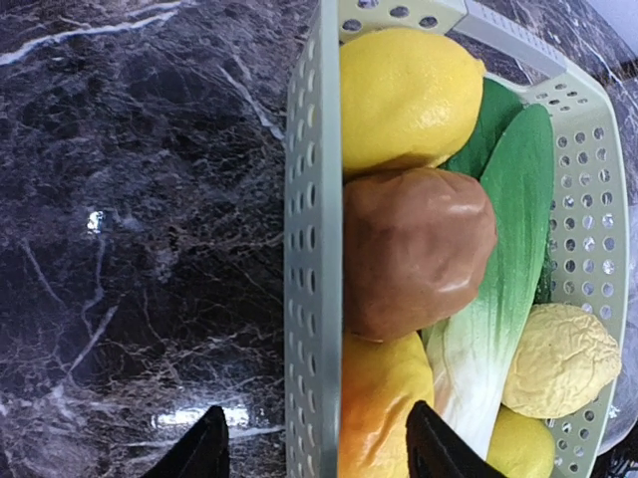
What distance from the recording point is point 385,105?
0.370ft

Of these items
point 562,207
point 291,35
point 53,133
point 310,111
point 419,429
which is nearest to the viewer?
point 419,429

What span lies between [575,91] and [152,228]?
0.25m

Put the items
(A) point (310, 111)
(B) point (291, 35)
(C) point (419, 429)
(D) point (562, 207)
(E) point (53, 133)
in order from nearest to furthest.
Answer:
(C) point (419, 429)
(A) point (310, 111)
(E) point (53, 133)
(B) point (291, 35)
(D) point (562, 207)

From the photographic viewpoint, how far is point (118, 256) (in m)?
0.14

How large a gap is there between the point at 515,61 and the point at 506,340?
5.58 inches

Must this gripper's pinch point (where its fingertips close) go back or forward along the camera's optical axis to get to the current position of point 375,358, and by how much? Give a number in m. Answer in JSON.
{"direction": "forward", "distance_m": 0.042}

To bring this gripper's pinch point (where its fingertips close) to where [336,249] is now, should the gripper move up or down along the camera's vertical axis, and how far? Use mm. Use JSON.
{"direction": "up", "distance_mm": 52}

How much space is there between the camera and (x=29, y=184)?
129 millimetres

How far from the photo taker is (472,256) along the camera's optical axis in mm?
102

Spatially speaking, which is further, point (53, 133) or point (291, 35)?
point (291, 35)

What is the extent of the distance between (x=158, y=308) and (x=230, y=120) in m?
0.10

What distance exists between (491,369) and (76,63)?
10.51 inches

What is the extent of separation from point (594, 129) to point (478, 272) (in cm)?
17.3

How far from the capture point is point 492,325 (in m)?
0.14

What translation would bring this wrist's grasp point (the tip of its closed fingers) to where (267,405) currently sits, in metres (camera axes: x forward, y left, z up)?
(0.071, 0.025, -0.032)

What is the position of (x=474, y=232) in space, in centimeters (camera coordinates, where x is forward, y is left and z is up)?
(10.3, -5.3, 0.2)

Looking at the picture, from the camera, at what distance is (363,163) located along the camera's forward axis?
127 millimetres

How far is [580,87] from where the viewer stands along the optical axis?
0.15 m

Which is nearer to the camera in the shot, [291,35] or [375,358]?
[375,358]

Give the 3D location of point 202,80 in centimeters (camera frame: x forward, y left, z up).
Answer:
(15.8, 5.6, 8.3)

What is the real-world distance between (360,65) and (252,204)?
0.08m

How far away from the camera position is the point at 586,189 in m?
0.18

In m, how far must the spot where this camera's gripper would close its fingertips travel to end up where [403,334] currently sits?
0.05

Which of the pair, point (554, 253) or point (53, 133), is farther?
point (554, 253)

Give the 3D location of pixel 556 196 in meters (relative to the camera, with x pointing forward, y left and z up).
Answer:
(0.203, -0.178, 0.032)

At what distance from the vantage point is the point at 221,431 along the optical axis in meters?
0.09
